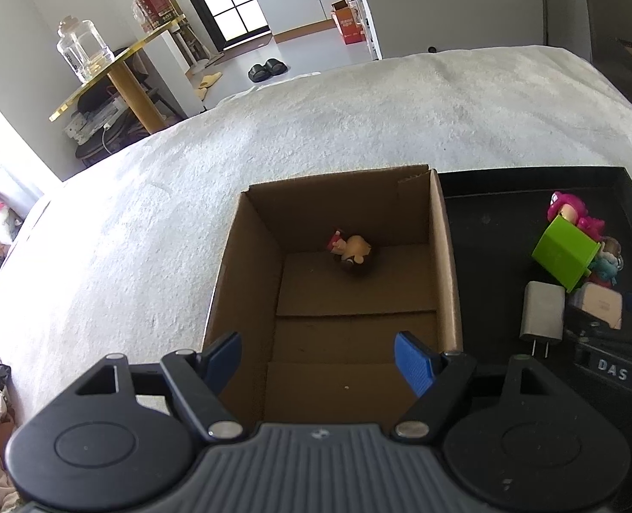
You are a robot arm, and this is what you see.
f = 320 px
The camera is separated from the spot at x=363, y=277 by 284 millimetres.
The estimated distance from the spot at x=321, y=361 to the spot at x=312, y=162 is 283 millimetres.
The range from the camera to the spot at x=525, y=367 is 78 millimetres.
